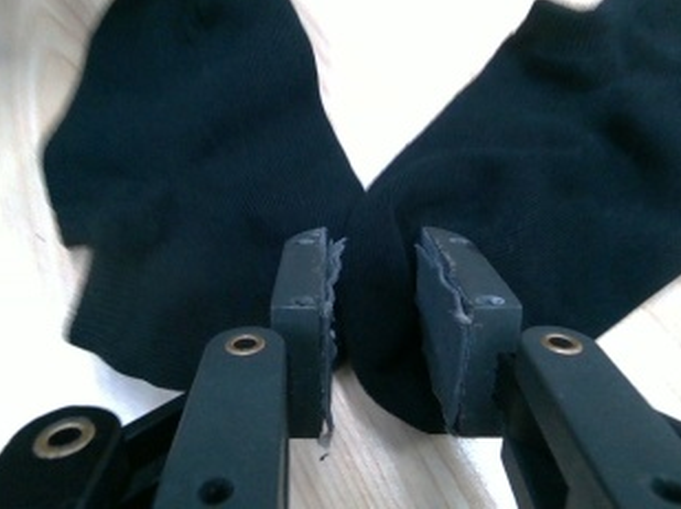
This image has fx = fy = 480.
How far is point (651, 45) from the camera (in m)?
0.147
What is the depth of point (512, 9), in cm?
17.0
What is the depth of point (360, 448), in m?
0.111
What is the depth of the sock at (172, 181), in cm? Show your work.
Real span ≈ 8.0 cm
Endpoints: (51, 199), (345, 157)
Span in pixels = √((345 − 51)² + (199 − 157)²) = 297 px
Depth = focal length × real span / span in pixels = 480 × 8.0 / 297 = 12.9 cm
